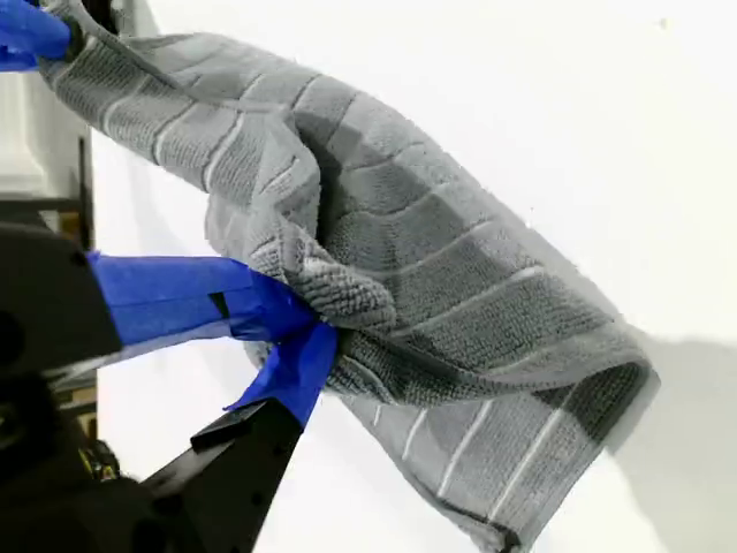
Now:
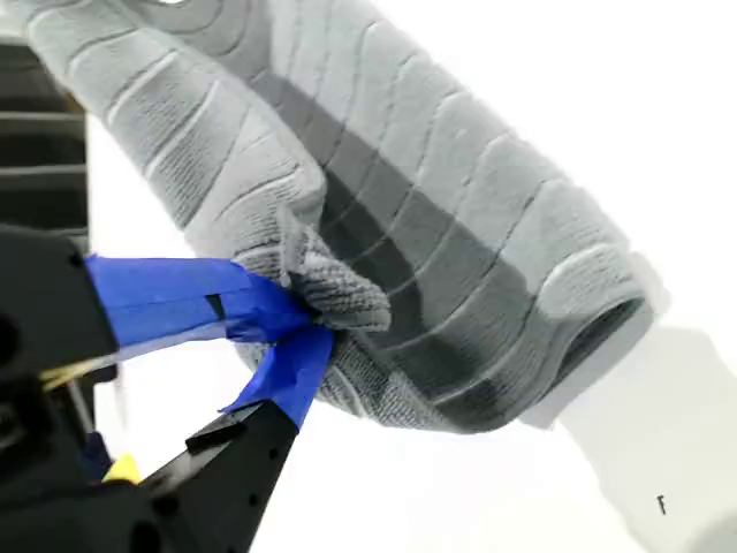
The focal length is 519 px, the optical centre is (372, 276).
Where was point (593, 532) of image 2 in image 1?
out of view
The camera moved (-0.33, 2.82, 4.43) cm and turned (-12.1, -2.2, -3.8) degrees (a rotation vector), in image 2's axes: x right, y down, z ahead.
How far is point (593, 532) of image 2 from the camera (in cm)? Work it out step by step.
Match in image 1: out of view, so can't triangulate
Depth ≈ 16.2 cm
